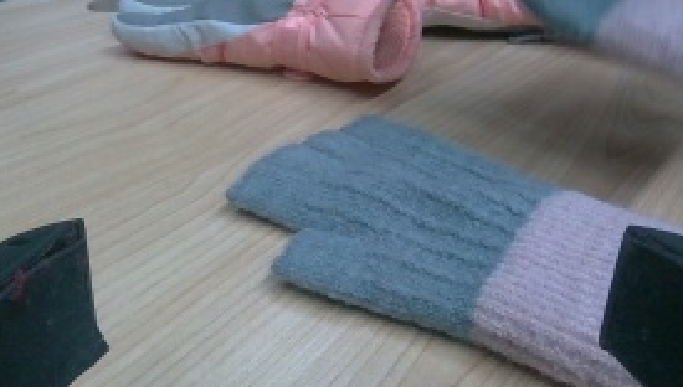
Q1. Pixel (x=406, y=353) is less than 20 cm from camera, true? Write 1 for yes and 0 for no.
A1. 1

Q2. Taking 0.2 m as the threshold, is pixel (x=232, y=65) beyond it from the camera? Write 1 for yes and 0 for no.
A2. 1

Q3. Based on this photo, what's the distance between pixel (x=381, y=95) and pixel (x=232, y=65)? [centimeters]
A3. Looks like 9.8 cm.

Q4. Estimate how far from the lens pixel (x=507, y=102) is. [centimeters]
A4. 30.6 cm or so.

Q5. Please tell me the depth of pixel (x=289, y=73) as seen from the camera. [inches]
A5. Around 12.6 in.

